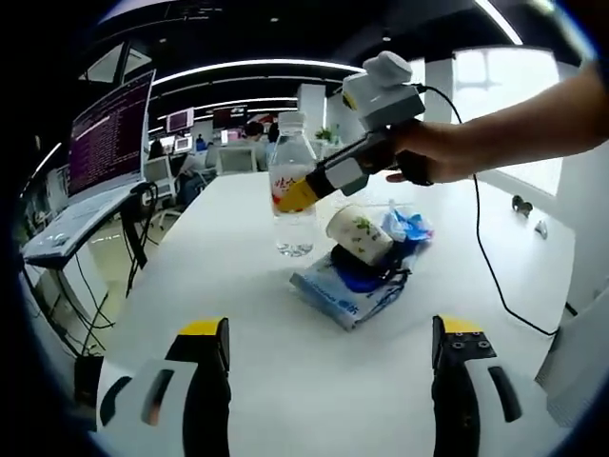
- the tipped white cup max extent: 3.6in
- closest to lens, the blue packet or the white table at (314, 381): the white table
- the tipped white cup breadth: 2.1in
